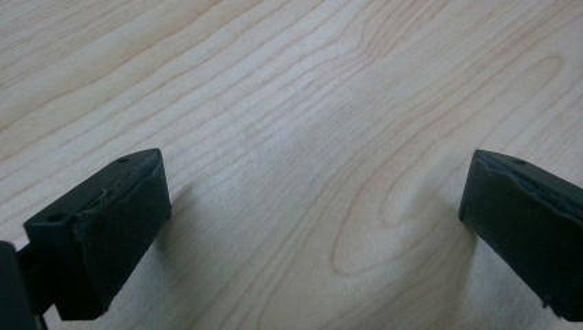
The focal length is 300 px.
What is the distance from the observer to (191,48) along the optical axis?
0.397ft

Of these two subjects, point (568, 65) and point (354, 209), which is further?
point (568, 65)

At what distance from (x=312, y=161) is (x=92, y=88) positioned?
88mm

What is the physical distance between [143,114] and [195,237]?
0.165ft

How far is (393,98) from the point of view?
0.113 meters

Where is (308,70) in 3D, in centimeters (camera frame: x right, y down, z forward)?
(0.7, -3.7, 11.8)

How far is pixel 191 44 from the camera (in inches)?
4.80

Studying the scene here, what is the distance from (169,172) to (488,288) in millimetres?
106

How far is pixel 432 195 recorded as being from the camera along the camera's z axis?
0.099 m

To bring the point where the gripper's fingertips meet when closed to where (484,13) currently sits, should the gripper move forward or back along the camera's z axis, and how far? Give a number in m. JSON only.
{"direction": "forward", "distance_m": 0.019}

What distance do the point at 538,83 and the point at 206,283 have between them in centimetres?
14.3

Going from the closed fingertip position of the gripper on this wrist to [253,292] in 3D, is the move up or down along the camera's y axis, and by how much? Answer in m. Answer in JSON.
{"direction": "down", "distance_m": 0.035}

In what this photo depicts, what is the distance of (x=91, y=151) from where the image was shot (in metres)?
0.102

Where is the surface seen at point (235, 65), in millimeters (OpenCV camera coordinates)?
(-22, -40, 118)

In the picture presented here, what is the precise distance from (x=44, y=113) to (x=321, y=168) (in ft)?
0.337

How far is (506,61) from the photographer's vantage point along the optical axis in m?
0.121

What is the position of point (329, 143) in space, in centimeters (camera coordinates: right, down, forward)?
(1.3, -0.8, 10.6)

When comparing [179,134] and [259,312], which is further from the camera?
[179,134]

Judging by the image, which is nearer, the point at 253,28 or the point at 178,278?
the point at 178,278

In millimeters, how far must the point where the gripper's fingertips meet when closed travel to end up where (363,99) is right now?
32

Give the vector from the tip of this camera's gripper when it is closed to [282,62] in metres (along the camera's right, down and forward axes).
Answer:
(-0.013, -0.043, 0.007)

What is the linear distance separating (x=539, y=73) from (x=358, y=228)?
0.329 feet

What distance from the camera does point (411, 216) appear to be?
0.096 metres

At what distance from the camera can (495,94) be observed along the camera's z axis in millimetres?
115

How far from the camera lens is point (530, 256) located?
0.065 metres
